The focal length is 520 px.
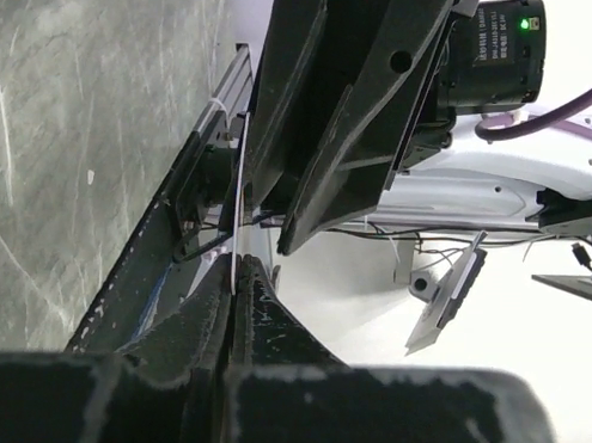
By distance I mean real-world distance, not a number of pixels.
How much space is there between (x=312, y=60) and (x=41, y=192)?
18.0 cm

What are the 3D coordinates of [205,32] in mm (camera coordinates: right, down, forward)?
(-103, -213, 568)

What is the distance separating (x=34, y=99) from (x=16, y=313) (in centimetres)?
11.6

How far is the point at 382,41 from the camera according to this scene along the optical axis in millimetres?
184

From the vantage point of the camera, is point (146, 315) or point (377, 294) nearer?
point (146, 315)

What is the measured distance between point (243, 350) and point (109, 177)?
310 millimetres

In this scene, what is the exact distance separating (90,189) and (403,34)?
0.24 m

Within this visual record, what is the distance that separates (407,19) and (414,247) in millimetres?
831

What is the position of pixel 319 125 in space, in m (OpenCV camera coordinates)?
(0.009, -0.037, 0.202)

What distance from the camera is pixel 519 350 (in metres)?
1.11

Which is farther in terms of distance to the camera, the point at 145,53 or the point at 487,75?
the point at 145,53

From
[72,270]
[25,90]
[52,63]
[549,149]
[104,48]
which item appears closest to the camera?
[25,90]

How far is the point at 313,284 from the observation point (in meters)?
1.18

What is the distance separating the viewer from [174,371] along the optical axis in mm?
69

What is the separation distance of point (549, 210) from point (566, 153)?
0.316 ft

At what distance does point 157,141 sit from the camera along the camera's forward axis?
0.45 metres

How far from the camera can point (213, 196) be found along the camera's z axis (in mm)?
550

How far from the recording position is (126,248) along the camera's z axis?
0.40m

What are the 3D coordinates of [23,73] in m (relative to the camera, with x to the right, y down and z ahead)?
(-0.144, -0.078, 0.260)

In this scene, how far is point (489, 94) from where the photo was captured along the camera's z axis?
0.917 ft

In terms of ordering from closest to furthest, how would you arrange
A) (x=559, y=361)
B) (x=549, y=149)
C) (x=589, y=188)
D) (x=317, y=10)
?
(x=317, y=10)
(x=549, y=149)
(x=589, y=188)
(x=559, y=361)

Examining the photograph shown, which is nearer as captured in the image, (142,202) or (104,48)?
(104,48)

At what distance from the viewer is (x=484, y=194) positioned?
1.608 feet
